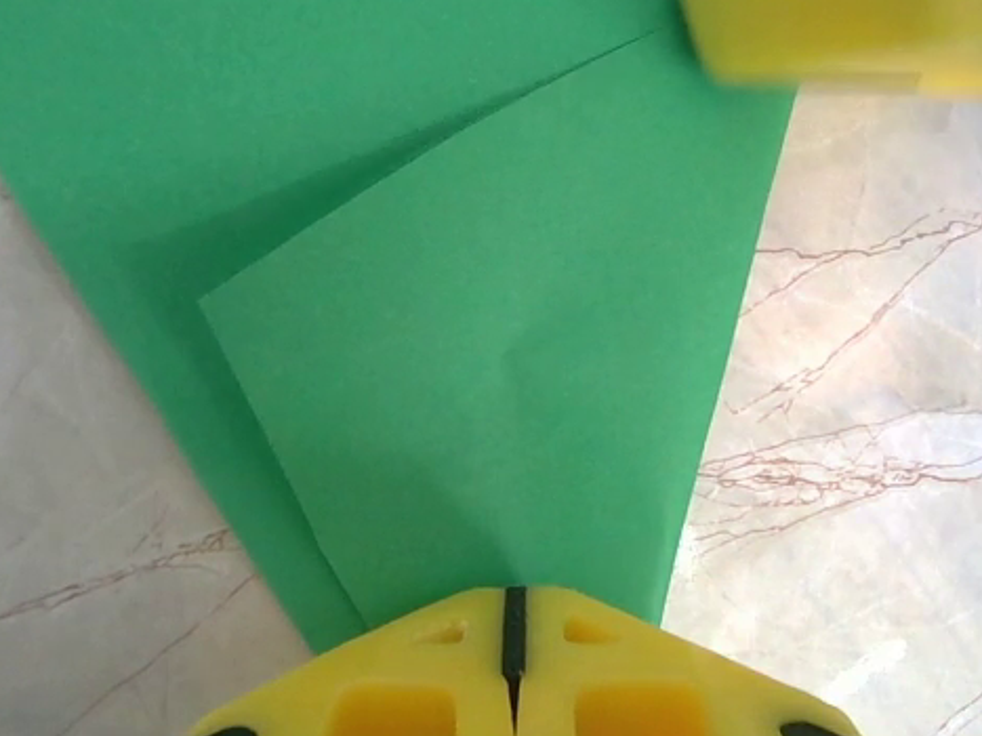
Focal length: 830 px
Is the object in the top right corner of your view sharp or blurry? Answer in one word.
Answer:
Blurry
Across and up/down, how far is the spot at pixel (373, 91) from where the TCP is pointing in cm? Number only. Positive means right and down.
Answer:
[-1.4, -5.7]
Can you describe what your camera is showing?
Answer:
Green paper-like material with a folded-over flap lies on a pale marble-patterned surface, with yellow gripper fingers at the bottom and a blurry yellow object at the top right.
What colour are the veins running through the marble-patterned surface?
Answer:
The veins are reddish-brown.
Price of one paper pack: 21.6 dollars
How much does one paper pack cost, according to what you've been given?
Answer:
21.6 dollars
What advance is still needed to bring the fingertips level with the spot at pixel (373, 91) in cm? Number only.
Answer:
1.7
